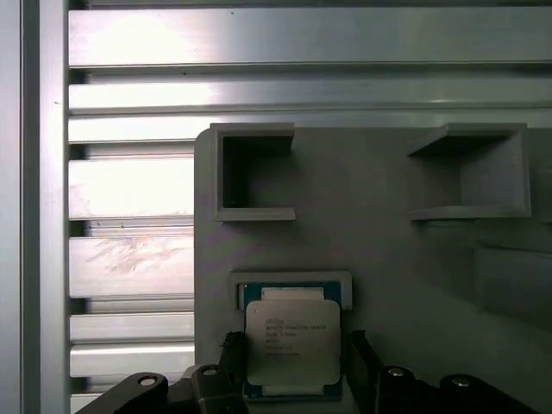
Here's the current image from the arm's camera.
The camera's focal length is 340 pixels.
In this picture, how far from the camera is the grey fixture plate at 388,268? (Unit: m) roughly 0.172 metres
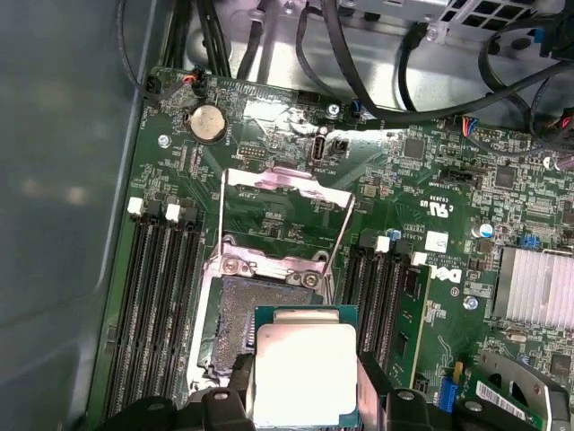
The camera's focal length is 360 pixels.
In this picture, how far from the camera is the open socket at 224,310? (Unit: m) roughly 0.204 metres
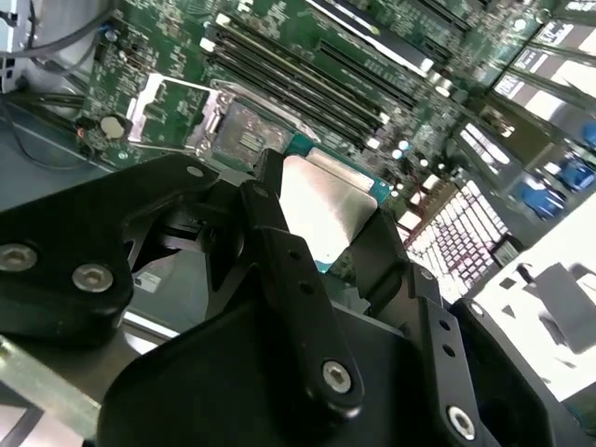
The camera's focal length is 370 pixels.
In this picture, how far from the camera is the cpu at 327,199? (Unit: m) roughly 0.153 metres
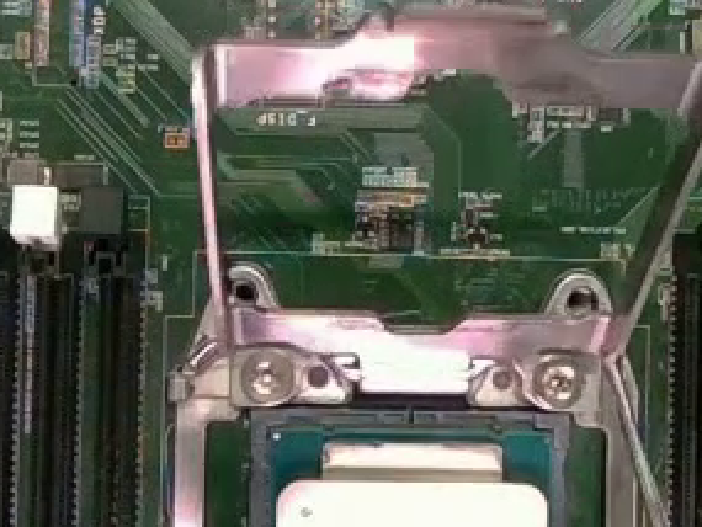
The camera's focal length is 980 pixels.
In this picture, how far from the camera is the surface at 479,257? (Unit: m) roughly 0.163 metres
